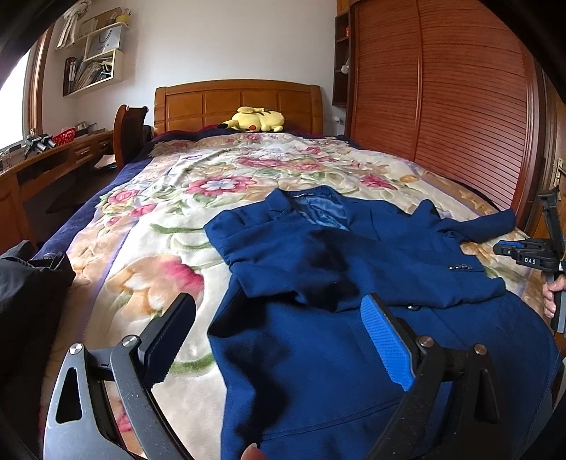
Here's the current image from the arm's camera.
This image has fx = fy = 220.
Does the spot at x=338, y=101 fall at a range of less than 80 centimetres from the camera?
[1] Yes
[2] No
2
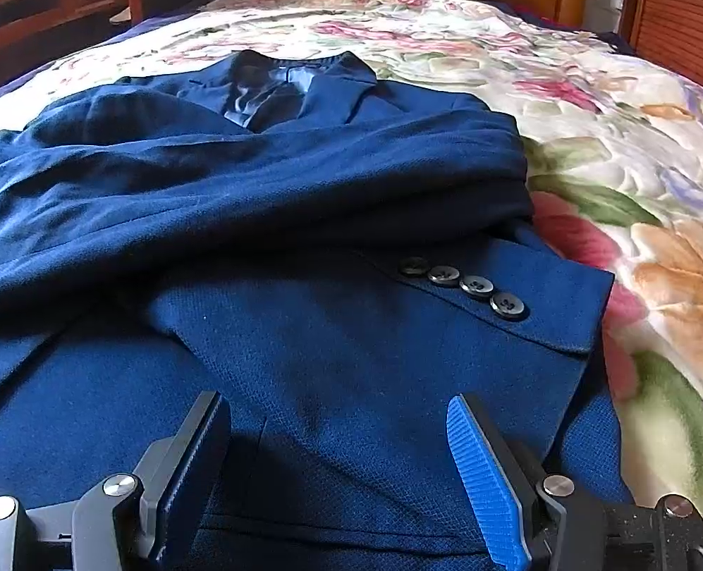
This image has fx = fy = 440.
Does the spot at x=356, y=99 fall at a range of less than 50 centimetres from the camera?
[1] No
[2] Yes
2
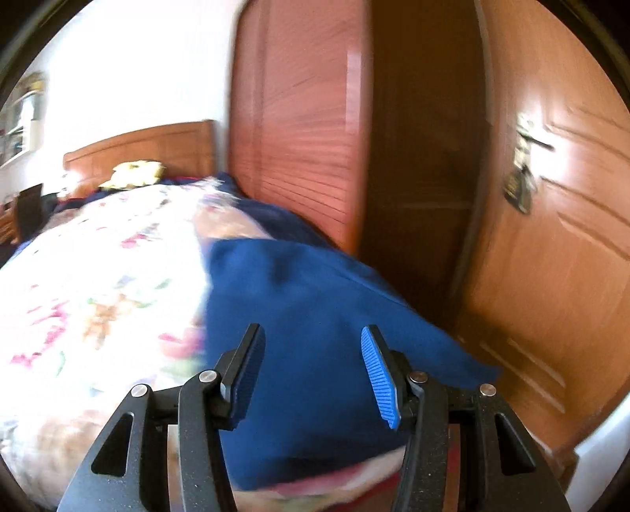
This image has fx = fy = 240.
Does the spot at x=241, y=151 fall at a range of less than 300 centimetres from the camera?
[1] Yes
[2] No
1
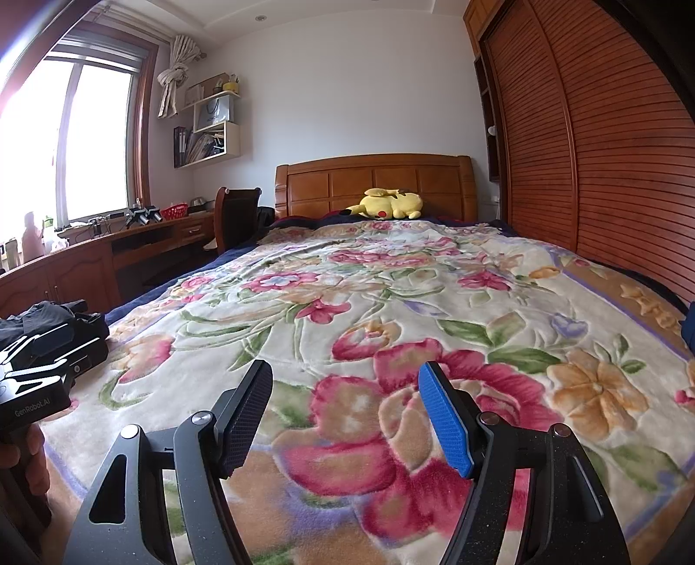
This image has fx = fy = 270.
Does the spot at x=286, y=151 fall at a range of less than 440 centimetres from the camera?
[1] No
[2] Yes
2
